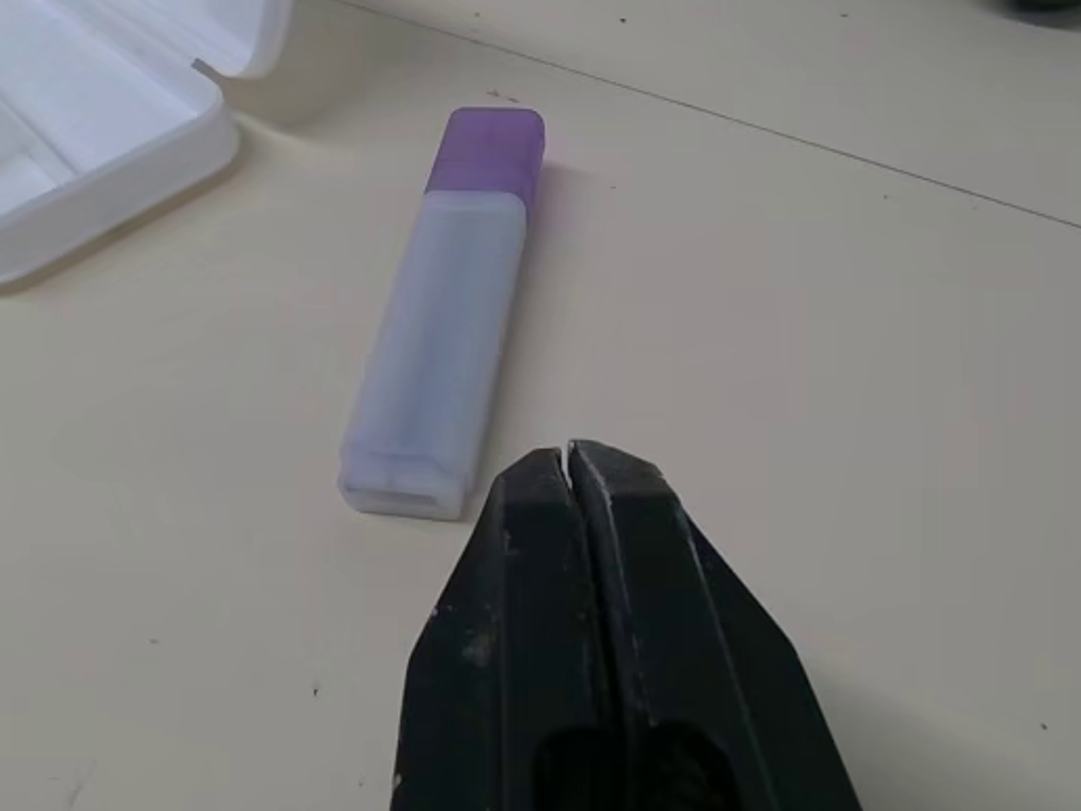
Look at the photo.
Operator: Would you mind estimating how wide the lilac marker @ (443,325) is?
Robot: 2.6 centimetres.
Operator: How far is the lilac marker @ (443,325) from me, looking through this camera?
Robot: 17.2 centimetres.
